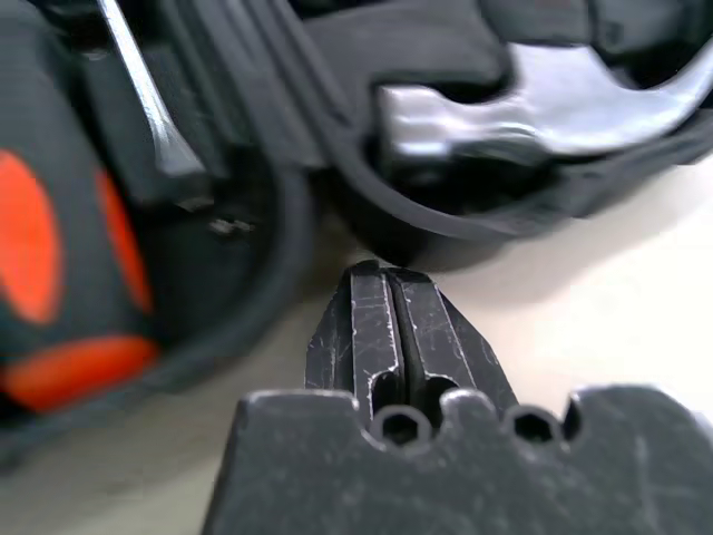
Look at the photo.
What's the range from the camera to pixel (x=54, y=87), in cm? approximately 9.1 cm
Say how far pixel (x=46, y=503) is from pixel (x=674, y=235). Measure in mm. approximately 164 mm
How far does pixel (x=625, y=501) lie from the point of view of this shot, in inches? approximately 1.6 in
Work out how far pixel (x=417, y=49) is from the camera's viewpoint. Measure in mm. approximately 108 mm
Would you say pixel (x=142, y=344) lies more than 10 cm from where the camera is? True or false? false
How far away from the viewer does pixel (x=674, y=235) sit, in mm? approximately 123 mm
